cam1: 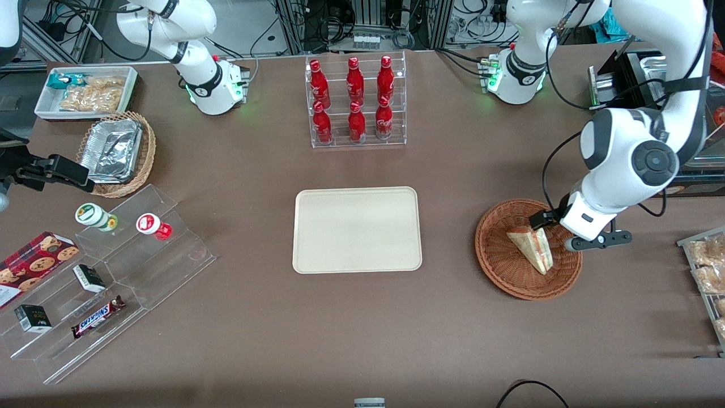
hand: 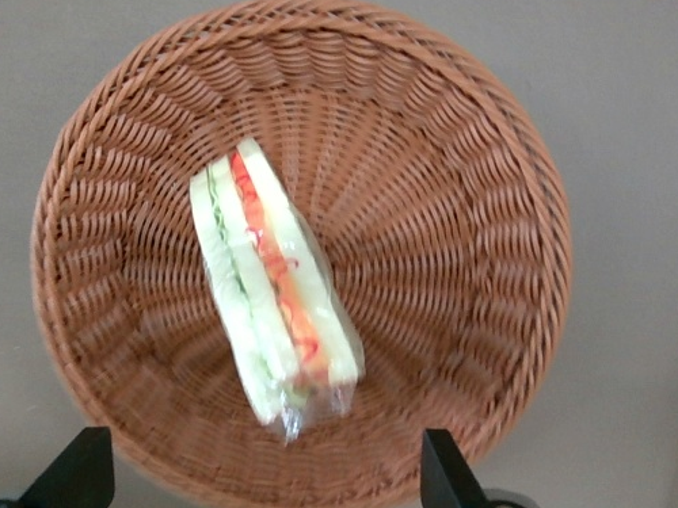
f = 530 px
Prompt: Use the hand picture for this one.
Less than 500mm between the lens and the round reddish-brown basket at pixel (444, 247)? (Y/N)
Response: Y.

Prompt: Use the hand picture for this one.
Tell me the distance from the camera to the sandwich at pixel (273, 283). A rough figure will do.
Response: Its depth is about 237mm.

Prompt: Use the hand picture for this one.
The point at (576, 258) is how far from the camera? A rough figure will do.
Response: The camera is 345mm from the point at (576, 258).

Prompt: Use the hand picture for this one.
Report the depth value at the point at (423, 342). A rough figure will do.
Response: I'd estimate 336mm.

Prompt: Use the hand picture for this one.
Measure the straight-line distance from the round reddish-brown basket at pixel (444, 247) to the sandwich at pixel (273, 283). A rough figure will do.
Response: Roughly 131mm in a straight line.

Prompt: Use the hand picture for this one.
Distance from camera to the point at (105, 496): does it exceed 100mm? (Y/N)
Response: Y.

